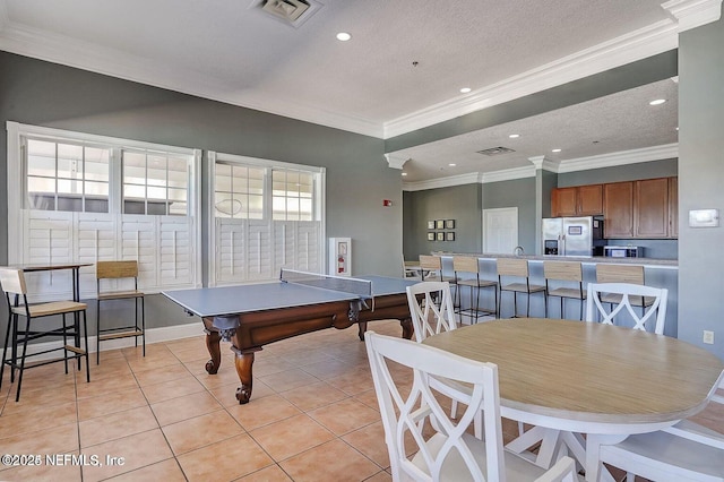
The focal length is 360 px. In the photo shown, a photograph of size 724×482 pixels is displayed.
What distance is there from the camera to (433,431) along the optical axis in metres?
2.26

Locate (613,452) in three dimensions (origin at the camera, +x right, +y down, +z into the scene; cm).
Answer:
(91, 76, 131)

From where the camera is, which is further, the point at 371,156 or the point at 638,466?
the point at 371,156

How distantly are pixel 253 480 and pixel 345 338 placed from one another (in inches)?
101

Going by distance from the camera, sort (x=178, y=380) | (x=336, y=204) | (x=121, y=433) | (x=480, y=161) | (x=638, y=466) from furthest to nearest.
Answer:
(x=480, y=161) → (x=336, y=204) → (x=178, y=380) → (x=121, y=433) → (x=638, y=466)

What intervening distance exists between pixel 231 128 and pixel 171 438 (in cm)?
375

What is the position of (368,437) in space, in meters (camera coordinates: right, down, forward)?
(0.04, 1.20, 2.22)

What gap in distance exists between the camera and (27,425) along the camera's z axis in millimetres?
2330

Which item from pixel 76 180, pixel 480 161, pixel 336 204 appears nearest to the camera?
pixel 76 180

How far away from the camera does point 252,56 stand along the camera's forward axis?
3818 mm

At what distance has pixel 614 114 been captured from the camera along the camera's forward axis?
4309mm

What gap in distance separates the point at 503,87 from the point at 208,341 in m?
4.35

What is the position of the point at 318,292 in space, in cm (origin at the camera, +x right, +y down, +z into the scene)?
(-38, 45, 315)

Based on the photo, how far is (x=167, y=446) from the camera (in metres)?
2.11

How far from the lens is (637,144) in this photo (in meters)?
5.82

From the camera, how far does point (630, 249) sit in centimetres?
638

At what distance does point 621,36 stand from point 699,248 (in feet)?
6.79

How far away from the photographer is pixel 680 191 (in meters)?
3.05

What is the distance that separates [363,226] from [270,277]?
1.83 meters

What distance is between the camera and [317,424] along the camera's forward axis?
2371 millimetres

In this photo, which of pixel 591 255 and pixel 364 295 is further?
pixel 591 255

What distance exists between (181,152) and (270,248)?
164 cm
